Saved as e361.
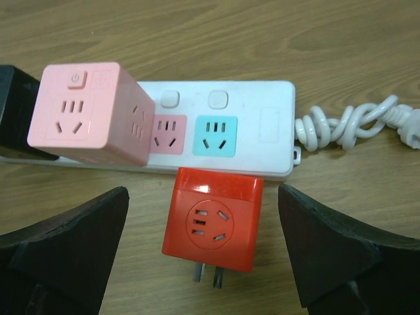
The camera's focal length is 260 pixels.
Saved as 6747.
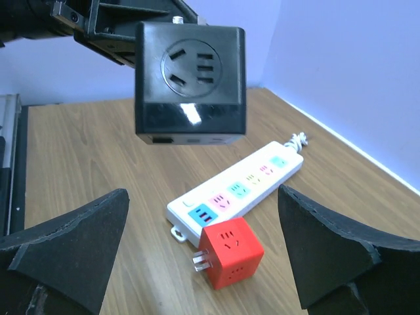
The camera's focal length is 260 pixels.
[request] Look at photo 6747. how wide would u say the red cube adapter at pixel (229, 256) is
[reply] Approx. 91 millimeters
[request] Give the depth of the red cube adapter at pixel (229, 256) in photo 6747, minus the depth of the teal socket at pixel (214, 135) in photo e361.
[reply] 89 millimeters
